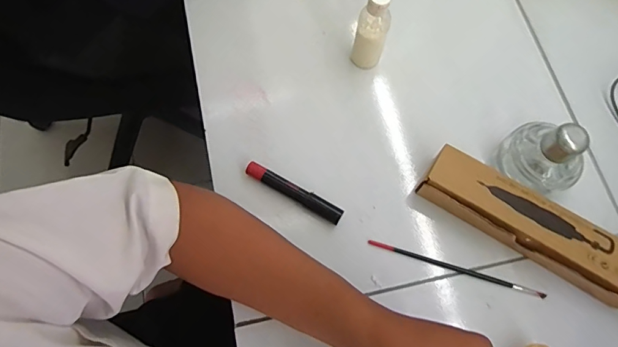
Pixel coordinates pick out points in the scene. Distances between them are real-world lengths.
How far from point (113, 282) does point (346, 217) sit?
0.219 meters

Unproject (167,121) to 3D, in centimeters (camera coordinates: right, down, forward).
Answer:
(-41.6, -15.4, 122.4)

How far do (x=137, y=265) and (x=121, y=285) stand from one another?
19 millimetres

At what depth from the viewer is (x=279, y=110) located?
1.528 feet

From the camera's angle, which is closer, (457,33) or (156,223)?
(156,223)

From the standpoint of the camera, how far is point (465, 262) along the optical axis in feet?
1.343

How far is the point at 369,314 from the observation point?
0.305m

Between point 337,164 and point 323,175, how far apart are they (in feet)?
0.061

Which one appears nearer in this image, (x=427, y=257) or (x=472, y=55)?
(x=427, y=257)

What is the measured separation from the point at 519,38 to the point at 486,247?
0.271m

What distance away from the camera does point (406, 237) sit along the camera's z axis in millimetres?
414

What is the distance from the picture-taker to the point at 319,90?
18.61 inches

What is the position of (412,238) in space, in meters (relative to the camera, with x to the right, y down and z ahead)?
(0.103, 0.065, 0.414)

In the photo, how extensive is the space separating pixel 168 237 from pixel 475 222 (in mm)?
281

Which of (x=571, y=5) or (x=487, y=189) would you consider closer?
(x=487, y=189)

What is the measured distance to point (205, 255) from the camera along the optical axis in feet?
1.160

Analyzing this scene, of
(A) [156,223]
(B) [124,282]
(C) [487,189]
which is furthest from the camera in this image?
(C) [487,189]

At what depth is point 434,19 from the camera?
0.524 meters

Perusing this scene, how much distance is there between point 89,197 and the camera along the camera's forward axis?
0.316 meters

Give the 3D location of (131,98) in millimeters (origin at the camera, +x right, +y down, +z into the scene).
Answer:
(-437, -186, 1028)

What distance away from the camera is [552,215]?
387 mm

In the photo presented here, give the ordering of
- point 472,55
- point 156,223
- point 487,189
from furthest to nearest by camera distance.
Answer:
1. point 472,55
2. point 487,189
3. point 156,223

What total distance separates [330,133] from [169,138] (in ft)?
2.927
